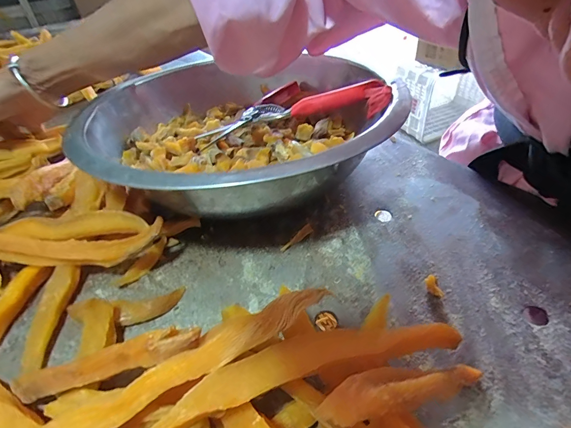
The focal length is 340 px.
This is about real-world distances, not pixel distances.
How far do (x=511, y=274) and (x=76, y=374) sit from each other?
27.9cm

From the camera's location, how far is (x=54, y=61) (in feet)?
1.053

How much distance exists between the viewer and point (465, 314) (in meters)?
0.217

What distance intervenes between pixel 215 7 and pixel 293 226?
17.3cm

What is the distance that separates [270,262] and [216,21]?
0.180 metres

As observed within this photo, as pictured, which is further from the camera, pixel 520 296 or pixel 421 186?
pixel 421 186

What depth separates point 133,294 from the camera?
0.804 ft

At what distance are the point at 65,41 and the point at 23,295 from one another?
0.234 metres

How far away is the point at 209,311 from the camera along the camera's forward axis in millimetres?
231

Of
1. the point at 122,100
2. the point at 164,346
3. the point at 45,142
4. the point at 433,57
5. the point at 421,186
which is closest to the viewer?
the point at 164,346

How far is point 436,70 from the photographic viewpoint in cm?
170.5

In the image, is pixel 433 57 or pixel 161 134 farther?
pixel 433 57

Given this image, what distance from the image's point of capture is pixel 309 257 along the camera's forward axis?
26.2 centimetres

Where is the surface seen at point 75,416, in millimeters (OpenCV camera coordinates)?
(-86, 82, 137)

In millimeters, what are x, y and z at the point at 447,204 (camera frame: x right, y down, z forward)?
(141, -8, 293)

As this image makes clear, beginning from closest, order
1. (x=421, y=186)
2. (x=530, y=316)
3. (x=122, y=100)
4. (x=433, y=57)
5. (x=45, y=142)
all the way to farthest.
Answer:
(x=530, y=316) → (x=421, y=186) → (x=122, y=100) → (x=45, y=142) → (x=433, y=57)

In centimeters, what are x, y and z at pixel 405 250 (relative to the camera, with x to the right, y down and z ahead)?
(9.3, 2.8, 26.1)

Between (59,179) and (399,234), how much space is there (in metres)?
0.321

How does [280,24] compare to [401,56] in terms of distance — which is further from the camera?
[401,56]

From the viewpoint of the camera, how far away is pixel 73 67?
0.326m

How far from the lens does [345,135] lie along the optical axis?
35.3cm

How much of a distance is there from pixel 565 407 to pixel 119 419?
218mm

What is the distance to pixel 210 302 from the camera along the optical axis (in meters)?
0.237
